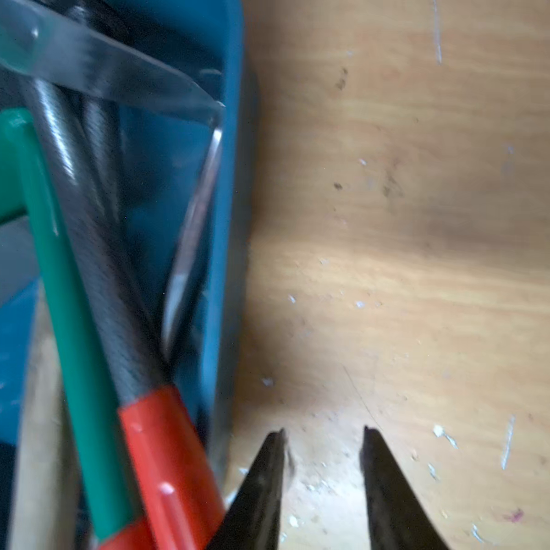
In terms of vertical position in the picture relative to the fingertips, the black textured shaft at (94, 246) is further up.
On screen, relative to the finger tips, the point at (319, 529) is lower.
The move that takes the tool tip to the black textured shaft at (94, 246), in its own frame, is 9.9 cm left, 3.7 cm up and 6.3 cm forward.
